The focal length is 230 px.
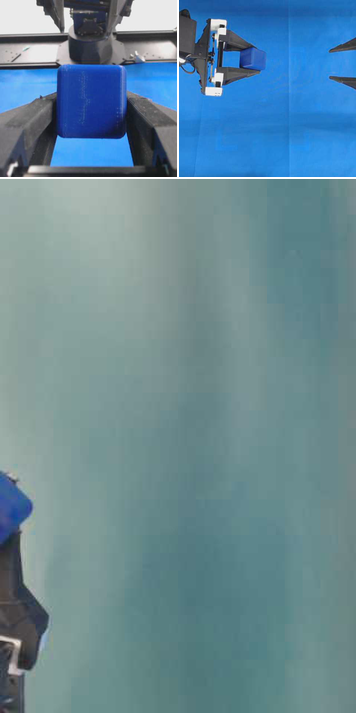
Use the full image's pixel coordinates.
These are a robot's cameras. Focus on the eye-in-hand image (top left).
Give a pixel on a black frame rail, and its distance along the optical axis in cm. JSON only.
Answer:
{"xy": [12, 51], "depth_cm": 75.2}

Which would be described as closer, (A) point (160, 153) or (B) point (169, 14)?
(A) point (160, 153)

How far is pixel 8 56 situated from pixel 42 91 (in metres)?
0.210

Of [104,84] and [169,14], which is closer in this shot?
[104,84]

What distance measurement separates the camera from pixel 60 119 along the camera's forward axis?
0.131 metres

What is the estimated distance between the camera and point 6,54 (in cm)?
74.0

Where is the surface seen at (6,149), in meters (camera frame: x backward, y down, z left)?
(-0.085, 0.022, 0.030)

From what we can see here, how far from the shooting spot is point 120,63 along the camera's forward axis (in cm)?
64.7

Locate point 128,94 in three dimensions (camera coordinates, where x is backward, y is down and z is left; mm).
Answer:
(-148, 4, -25)

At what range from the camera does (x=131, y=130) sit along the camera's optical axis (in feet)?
0.451

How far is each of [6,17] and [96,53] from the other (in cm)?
51.6

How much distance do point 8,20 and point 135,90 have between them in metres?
0.606

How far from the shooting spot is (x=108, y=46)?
63.8cm

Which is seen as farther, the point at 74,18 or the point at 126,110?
the point at 74,18

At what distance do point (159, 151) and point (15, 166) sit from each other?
5.4cm

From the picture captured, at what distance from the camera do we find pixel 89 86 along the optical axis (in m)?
0.131

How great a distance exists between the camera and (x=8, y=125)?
0.096 m

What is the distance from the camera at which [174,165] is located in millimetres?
74
